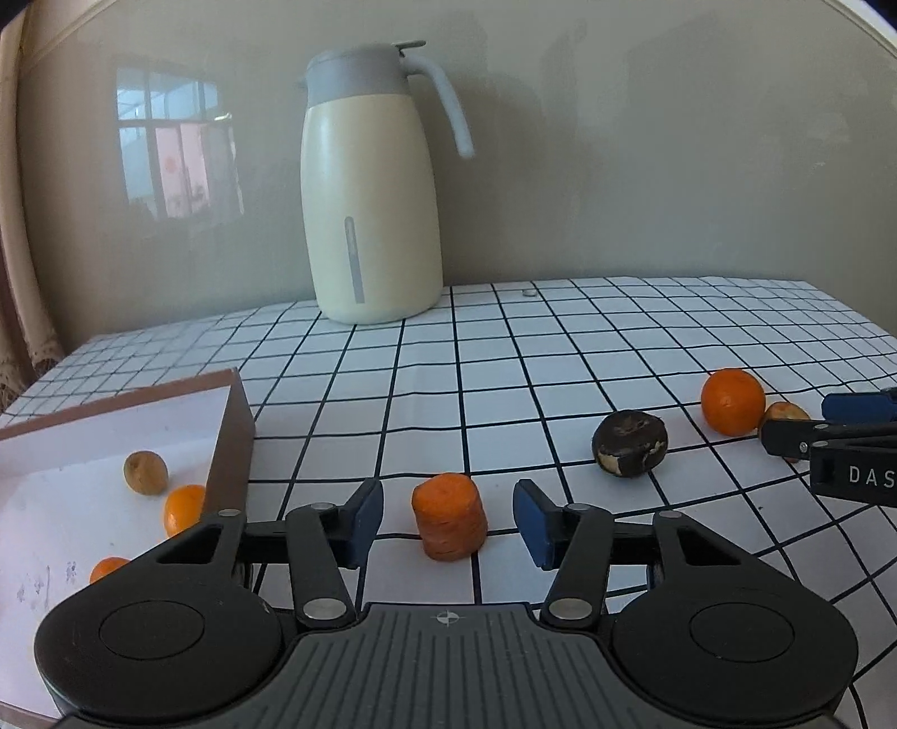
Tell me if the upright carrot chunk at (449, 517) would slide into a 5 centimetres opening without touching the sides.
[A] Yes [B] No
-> A
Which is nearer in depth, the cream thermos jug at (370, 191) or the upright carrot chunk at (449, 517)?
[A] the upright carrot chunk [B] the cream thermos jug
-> A
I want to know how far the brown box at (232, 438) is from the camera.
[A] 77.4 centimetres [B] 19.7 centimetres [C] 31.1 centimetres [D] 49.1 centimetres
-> B
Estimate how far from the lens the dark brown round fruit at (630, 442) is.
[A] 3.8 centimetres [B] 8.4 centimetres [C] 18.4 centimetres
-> C
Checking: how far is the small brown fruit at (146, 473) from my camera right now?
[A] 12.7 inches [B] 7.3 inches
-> B
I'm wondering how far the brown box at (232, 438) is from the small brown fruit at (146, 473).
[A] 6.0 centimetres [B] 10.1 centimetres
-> A
